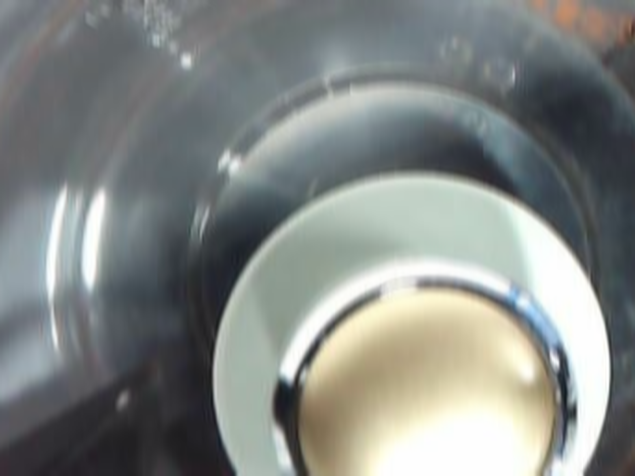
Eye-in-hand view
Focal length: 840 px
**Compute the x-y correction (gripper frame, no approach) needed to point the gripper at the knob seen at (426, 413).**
3 millimeters left, 4 millimeters down

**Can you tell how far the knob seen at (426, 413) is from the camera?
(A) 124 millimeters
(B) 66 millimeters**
(A)

